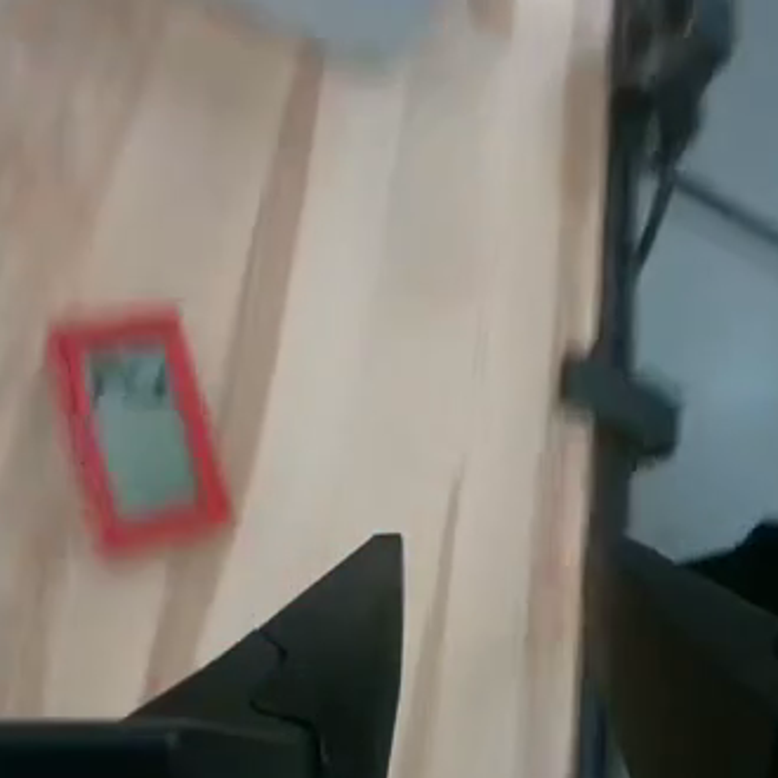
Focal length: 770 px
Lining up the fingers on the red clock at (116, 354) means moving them 9.6 cm left and 0.5 cm up.
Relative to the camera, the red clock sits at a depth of 20.6 cm.
